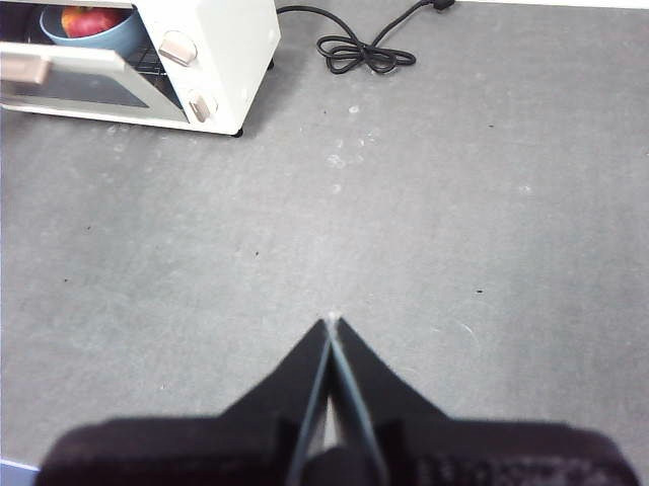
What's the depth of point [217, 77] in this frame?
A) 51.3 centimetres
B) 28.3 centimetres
A)
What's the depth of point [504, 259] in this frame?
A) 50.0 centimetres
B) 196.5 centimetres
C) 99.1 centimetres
A)
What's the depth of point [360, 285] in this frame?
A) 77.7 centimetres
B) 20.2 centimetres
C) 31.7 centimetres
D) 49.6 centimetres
D)
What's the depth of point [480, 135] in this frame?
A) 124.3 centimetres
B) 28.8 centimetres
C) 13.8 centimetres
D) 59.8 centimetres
D)
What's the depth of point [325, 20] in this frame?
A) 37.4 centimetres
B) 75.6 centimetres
B)
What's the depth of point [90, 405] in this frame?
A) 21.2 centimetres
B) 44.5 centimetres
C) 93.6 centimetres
B)
